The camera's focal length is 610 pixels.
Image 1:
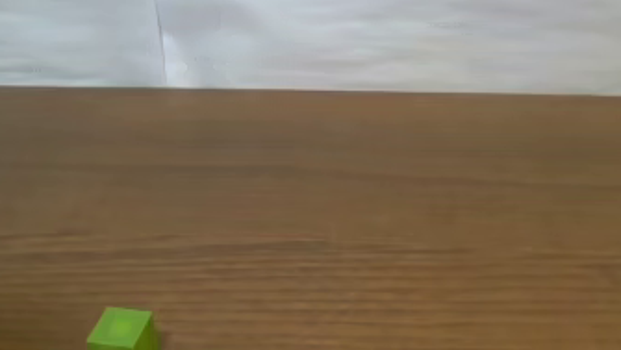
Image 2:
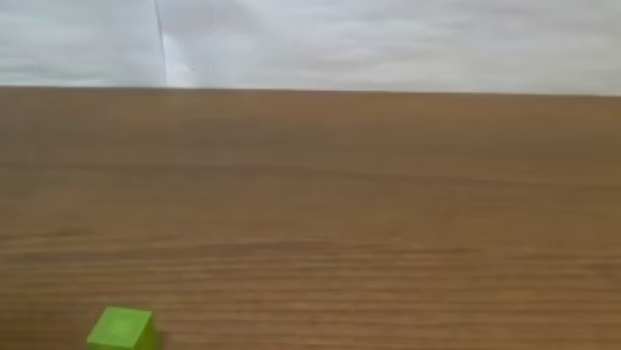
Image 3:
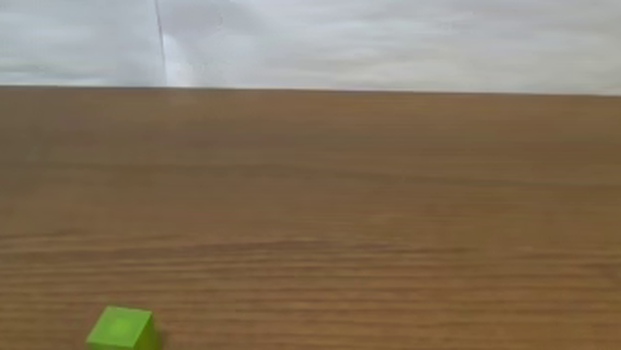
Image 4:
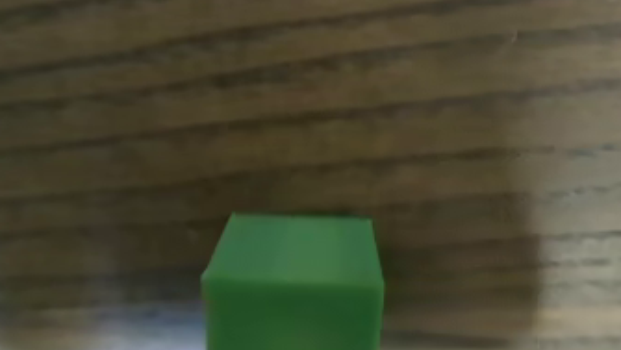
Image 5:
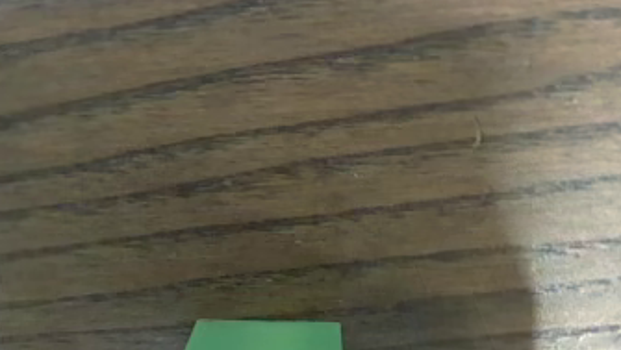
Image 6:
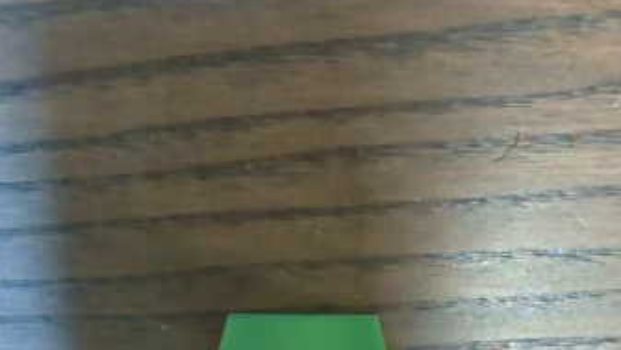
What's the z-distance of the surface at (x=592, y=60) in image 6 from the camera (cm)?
9.6
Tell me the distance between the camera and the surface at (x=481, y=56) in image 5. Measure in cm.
9.9
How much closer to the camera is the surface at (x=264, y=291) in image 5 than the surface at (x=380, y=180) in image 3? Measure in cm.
38.1
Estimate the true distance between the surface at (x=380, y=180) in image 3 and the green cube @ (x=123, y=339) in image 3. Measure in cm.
25.0
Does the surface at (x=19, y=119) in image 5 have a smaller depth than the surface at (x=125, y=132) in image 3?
Yes
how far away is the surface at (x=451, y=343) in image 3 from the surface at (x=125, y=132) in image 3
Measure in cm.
36.9
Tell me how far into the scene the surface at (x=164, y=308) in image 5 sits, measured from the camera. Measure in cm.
10.7
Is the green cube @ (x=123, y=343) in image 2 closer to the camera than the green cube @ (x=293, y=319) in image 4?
No
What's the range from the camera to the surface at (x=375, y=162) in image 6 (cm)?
9.8
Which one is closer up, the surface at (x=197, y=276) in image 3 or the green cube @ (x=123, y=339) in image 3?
green cube @ (x=123, y=339) in image 3
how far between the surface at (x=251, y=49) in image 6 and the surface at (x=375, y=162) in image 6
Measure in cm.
2.6
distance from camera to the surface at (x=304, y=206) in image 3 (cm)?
45.6
